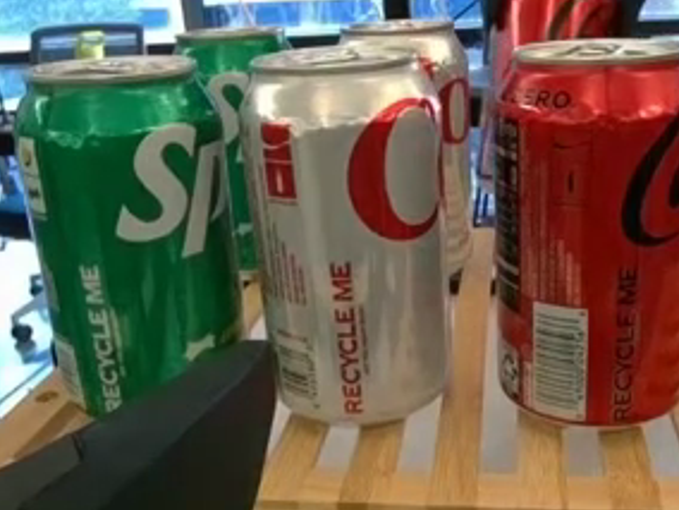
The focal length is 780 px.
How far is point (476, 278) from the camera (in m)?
0.392
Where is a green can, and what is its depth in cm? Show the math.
Location: (120, 130)
Endpoints: (40, 246), (230, 209)
Size in pixels = √((230 − 40)² + (246 − 209)²) = 194 px
Real size ≈ 6.0 cm
Depth = focal length × real size ÷ size in pixels = 780 × 6.0 ÷ 194 = 24.1 cm
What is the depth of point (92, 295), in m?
0.246
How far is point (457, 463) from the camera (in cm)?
25.0
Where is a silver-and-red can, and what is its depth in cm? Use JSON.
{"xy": [338, 111], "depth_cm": 22.7}
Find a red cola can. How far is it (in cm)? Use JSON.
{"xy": [598, 120], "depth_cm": 21.7}
